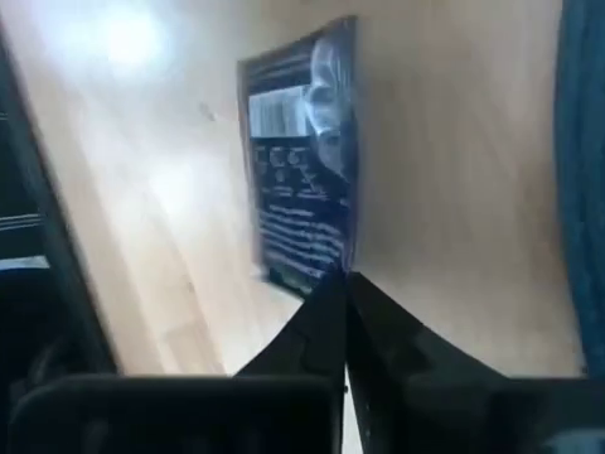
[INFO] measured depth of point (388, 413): 3in
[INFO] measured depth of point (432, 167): 4in
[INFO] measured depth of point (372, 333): 3in
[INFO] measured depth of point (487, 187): 4in
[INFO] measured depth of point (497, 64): 4in
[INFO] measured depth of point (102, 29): 8in
